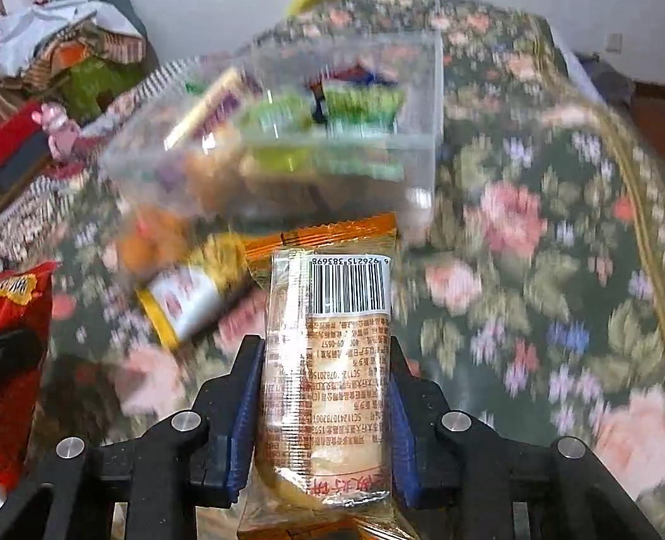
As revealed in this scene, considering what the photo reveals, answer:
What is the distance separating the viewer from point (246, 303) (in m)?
0.231

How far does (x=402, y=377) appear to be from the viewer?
9.4 centimetres

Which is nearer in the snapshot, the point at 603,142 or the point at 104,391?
the point at 104,391

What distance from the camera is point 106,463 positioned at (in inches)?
2.45

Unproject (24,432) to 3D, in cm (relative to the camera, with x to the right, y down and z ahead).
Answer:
(-14.9, 8.2, 13.3)

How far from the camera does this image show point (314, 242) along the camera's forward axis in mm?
125

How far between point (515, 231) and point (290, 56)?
9.66 inches

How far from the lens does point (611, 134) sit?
24.1cm

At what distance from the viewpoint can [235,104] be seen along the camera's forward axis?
0.982ft

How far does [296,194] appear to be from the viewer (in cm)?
25.8

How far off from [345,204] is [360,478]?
194mm

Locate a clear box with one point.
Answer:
[423,107]

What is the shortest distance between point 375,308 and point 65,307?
27.8 centimetres

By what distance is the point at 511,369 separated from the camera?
0.174 metres

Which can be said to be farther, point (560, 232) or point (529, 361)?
point (560, 232)

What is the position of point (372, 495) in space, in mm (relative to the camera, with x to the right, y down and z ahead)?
(10, 55, 84)

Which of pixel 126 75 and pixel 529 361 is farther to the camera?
pixel 126 75

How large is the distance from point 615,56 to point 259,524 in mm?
1999
